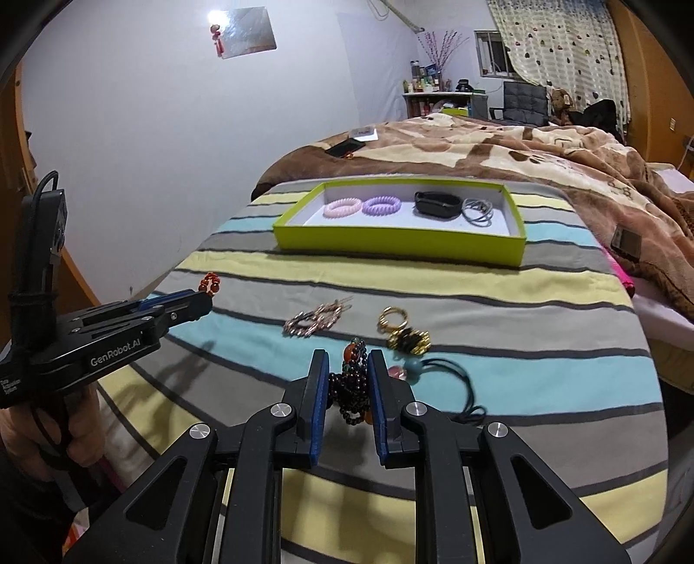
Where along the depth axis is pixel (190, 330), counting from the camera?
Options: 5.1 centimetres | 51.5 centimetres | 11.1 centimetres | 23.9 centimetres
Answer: 23.9 centimetres
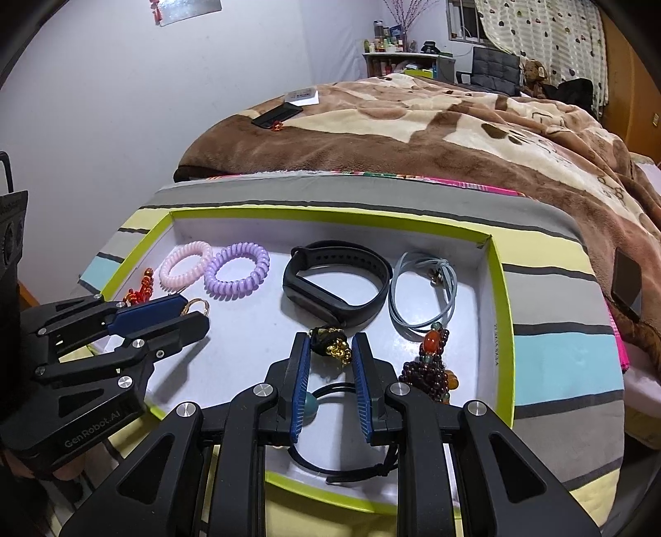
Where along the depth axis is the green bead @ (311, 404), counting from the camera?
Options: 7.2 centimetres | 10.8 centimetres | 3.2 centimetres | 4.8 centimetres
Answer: 10.8 centimetres
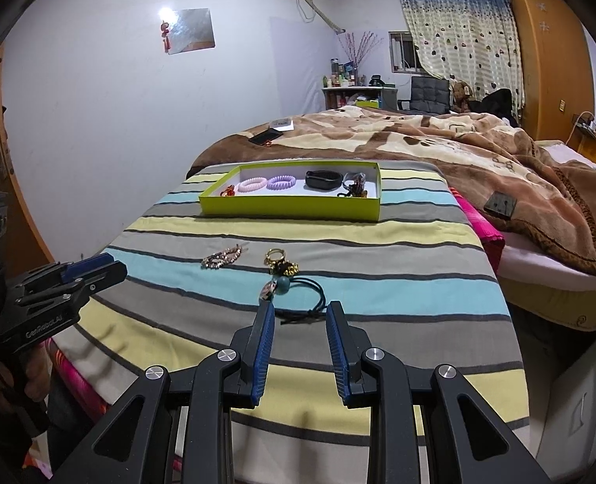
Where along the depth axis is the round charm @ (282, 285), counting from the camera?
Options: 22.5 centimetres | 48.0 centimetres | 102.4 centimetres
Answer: 22.5 centimetres
